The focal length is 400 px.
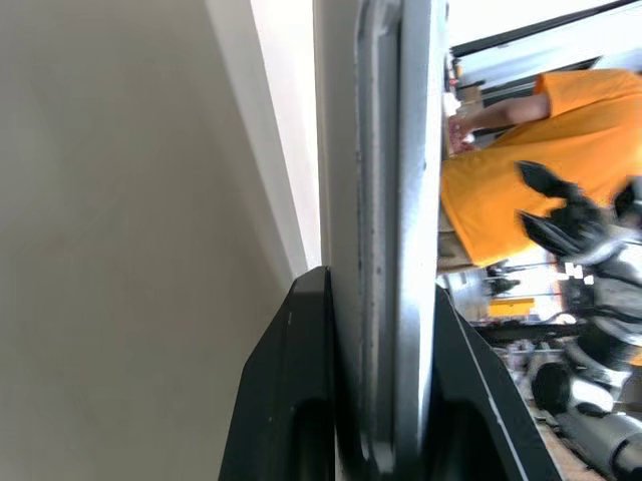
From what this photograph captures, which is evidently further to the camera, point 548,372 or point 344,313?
point 548,372

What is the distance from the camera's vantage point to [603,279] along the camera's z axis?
44.6cm

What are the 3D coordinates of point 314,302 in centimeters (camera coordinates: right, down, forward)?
(-0.1, 1.1, 7.2)

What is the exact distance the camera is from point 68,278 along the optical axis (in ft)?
0.35

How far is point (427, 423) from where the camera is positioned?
0.06 m

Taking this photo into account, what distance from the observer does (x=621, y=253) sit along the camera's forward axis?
0.44m

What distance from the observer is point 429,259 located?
5.7cm

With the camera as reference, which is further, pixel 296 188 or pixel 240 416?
pixel 296 188

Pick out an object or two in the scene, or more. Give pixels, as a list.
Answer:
- orange shirt (494, 200)

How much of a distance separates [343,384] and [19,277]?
0.286 ft

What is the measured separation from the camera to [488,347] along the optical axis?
0.07 meters

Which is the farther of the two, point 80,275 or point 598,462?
point 598,462

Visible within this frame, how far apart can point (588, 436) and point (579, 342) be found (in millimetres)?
105

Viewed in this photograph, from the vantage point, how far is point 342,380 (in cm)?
6.4

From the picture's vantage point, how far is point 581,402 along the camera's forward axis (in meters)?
0.45

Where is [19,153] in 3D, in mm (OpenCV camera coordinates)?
(-81, -23, 105)
